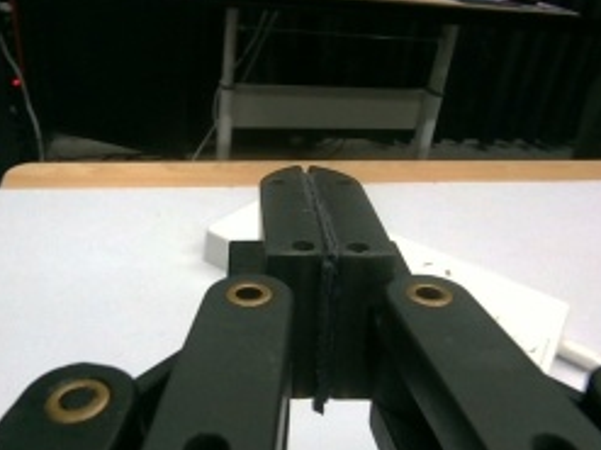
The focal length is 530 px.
**Question:** Need depth of the spot at column 536, row 135 from the camera. Round it. Answer in a sentence.
**Answer:** That's 2.7m.

**Question:** Need depth of the power strip at column 504, row 302 from the camera. Round it. Answer in a sentence.
**Answer:** That's 0.3m.

**Question:** Need depth of the spot at column 103, row 256 from the camera. Round it. Answer in a sentence.
**Answer:** That's 0.3m.

**Question:** Need depth of the spot at column 514, row 88 from the camera. Round it. Answer in a sentence.
**Answer:** That's 2.6m.

**Question:** Need depth of the spot at column 212, row 96 from the camera. Round it. Answer in a sentence.
**Answer:** That's 2.1m.

